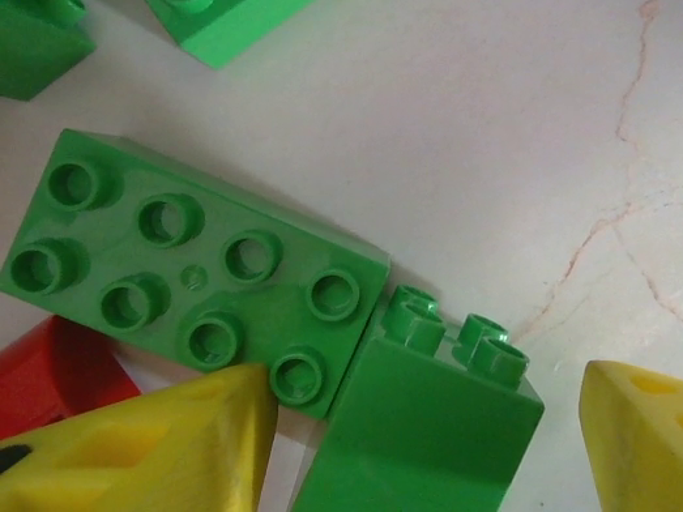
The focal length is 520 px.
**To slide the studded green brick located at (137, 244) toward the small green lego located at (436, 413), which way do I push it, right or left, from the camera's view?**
right

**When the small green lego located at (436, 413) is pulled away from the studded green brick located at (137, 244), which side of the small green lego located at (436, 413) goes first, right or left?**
right

